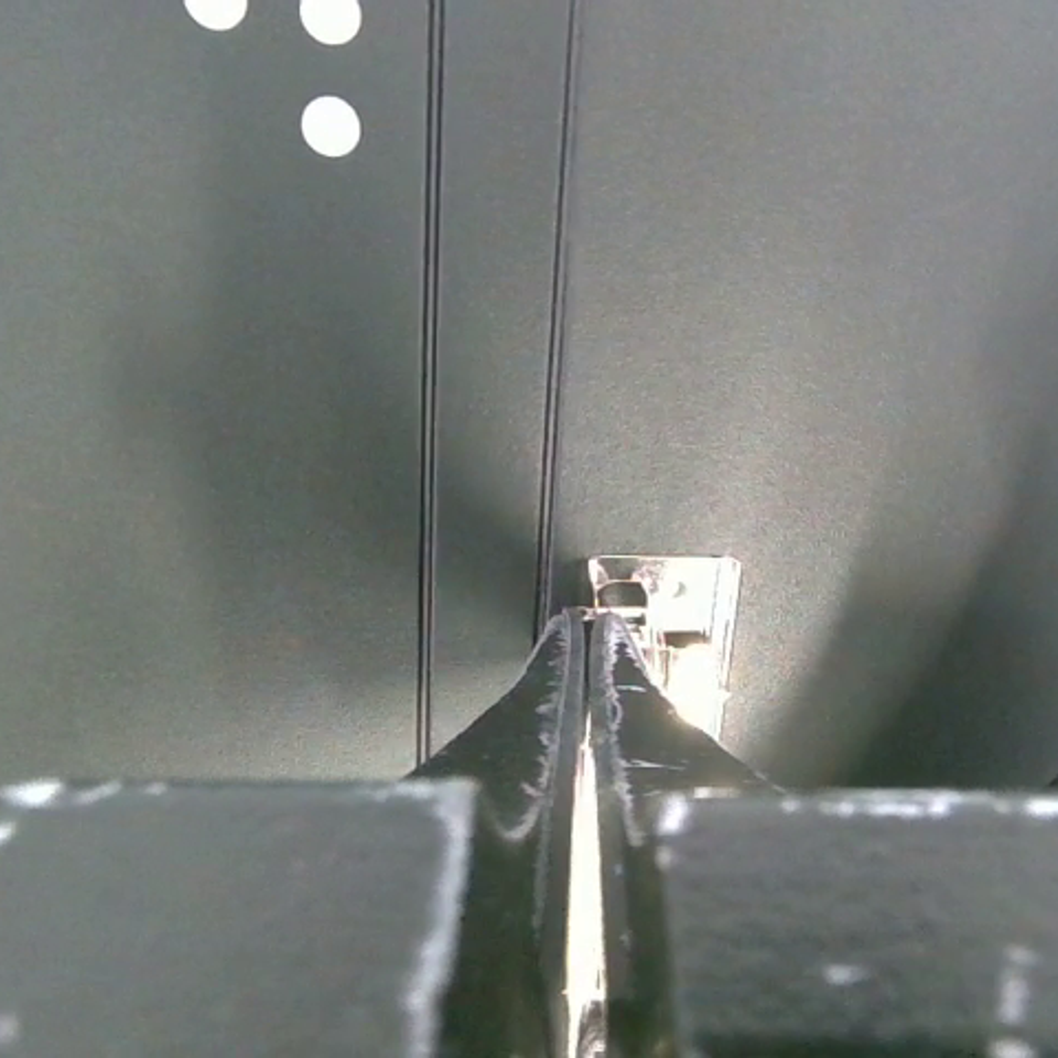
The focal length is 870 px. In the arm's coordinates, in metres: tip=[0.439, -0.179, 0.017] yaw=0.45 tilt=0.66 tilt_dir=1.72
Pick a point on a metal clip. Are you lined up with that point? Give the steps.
Metal clip: pixel (679, 600)
Spot straight below the gripper: (565, 624)
Error right in the picture ~ 0.020 m
Error up in the picture ~ 0.005 m
Picture right, in the arm's axes = (cos(yaw), sin(yaw)) = (cos(0.45), sin(0.45)) = (0.900, 0.435)
Picture up, in the arm's axes = (-sin(yaw), cos(yaw)) = (-0.435, 0.900)
Move = error right * picture right + error up * picture up = 0.020 * (0.900, 0.435) + 0.005 * (-0.435, 0.900) = (0.016, 0.013) m
Target = tip + move = (0.439, -0.179) + (0.016, 0.013) = (0.455, -0.166) m
Distance to move = sqrt(0.016**2 + 0.013**2) = 0.021 m
Lined up (within 0.02 m)? 0.021 >= 0.02, so no
